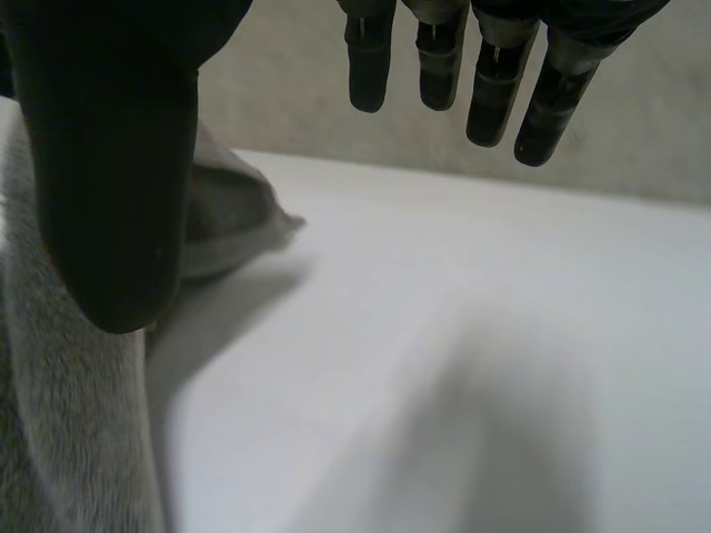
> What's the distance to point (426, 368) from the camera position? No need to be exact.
37 centimetres
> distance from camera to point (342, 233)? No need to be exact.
55 centimetres
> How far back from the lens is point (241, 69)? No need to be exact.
84 centimetres
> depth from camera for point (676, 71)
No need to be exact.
53 centimetres
